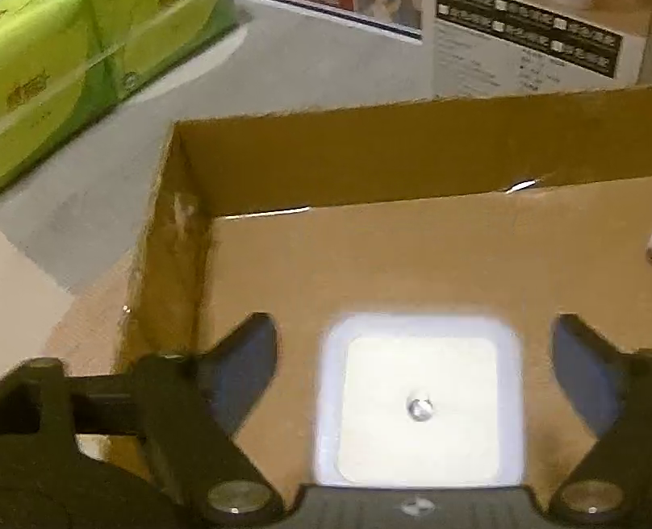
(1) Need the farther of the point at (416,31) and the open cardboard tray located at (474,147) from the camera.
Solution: point at (416,31)
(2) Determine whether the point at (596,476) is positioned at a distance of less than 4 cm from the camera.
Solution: No
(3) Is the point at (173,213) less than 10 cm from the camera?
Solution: No
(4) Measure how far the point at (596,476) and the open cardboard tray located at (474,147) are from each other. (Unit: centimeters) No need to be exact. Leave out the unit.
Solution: 23
